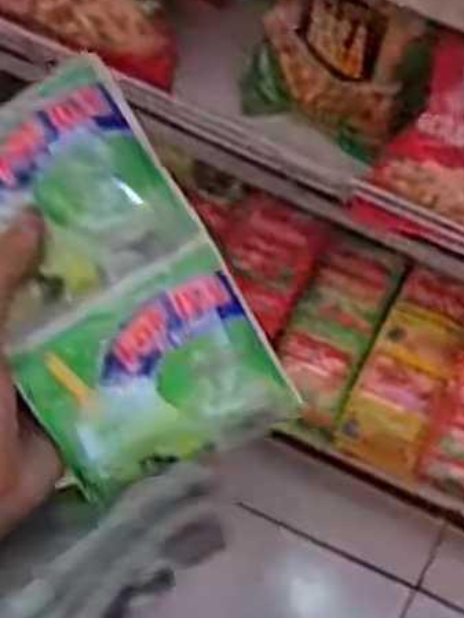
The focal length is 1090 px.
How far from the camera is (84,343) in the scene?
0.444 m

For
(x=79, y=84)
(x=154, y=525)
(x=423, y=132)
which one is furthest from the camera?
(x=423, y=132)

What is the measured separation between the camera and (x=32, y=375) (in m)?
0.445

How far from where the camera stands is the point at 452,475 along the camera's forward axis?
0.850 meters

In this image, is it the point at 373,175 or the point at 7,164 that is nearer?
the point at 7,164

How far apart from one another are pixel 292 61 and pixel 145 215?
256 mm

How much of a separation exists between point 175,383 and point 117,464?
4.2cm

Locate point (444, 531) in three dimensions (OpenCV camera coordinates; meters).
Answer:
(0.196, 0.206, 0.986)

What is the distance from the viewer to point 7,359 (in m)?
0.443

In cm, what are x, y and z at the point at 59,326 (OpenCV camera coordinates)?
(-6.7, 0.8, 44.2)

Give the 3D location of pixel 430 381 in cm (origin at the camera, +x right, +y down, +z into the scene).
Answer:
(16.3, 6.0, 89.0)

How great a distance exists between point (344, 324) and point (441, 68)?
296mm

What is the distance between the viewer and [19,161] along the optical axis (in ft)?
1.459

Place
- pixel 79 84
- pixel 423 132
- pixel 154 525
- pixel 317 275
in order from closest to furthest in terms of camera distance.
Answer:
pixel 154 525 → pixel 79 84 → pixel 423 132 → pixel 317 275

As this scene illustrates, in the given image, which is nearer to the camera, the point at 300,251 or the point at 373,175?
the point at 373,175

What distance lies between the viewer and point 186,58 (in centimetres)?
72.3

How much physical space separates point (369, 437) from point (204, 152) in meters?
0.294

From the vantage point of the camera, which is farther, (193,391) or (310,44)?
(310,44)

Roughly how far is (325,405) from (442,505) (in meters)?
0.133

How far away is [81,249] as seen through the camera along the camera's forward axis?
44.0 centimetres

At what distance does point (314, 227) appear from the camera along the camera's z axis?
91.2 centimetres

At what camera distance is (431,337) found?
2.942 feet

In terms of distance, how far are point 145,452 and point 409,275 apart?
0.500m
